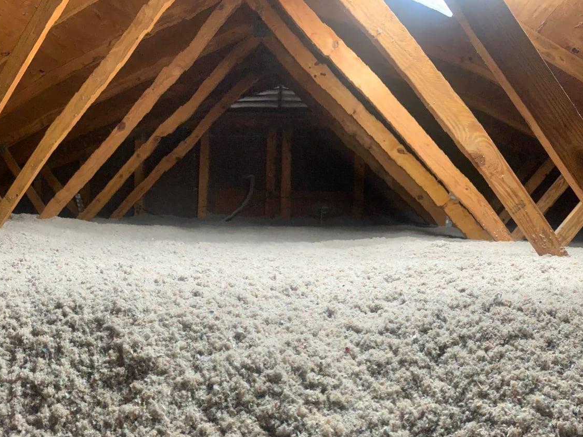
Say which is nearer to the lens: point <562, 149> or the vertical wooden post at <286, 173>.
point <562, 149>
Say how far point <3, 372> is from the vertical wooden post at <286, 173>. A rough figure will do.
around 3.77 m
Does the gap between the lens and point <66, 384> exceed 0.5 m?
yes
